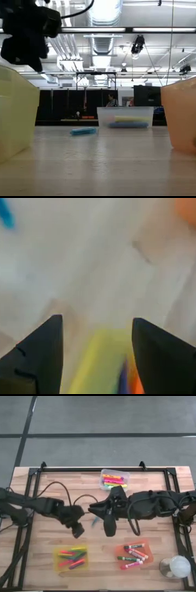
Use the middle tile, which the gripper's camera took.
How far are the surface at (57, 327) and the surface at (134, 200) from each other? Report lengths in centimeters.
Approximately 21.6 centimeters

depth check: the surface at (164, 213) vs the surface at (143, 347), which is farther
The surface at (164, 213)

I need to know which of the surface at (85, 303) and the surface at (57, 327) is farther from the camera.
The surface at (85, 303)

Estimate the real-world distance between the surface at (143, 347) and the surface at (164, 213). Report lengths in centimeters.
Approximately 23.4 centimeters

